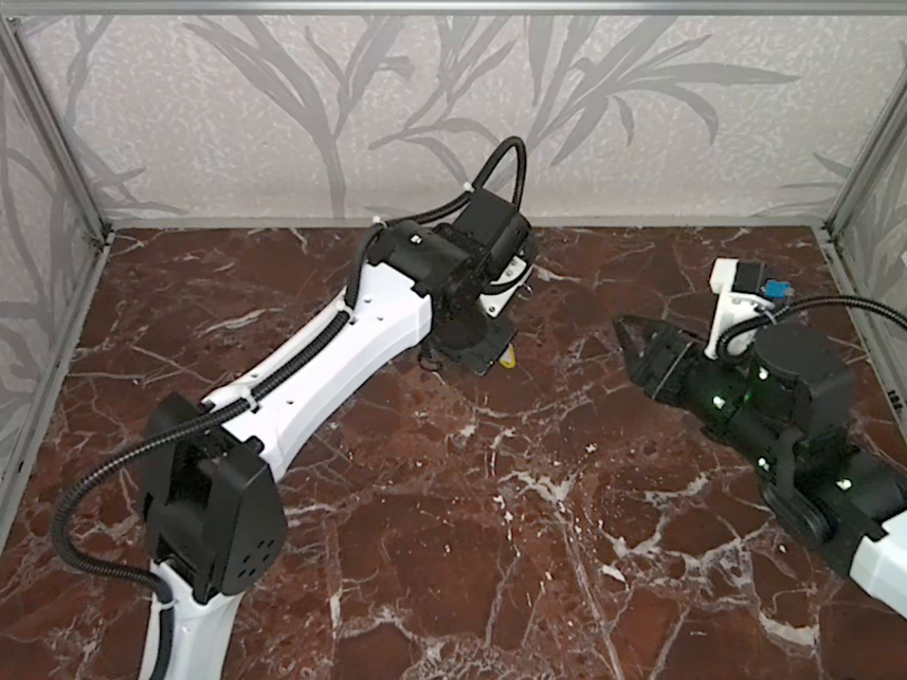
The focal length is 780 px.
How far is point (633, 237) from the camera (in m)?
1.230
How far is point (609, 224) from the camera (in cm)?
125.9
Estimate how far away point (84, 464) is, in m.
0.975
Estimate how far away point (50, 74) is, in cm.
105.4
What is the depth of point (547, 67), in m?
1.072
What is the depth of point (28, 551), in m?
0.904
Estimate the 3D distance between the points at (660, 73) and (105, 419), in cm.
88.4
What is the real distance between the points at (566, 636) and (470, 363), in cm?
33.0
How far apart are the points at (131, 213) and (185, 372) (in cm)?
33.9
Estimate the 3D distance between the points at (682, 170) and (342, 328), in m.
0.818
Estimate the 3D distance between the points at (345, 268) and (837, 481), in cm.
77.5
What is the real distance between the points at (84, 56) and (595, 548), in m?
0.909
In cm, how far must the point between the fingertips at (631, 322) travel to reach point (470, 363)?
16.4
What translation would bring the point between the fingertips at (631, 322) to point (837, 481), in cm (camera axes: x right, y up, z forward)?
9.9, -10.9, -20.3
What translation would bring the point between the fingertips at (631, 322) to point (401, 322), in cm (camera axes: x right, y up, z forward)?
-22.0, 0.7, -18.3
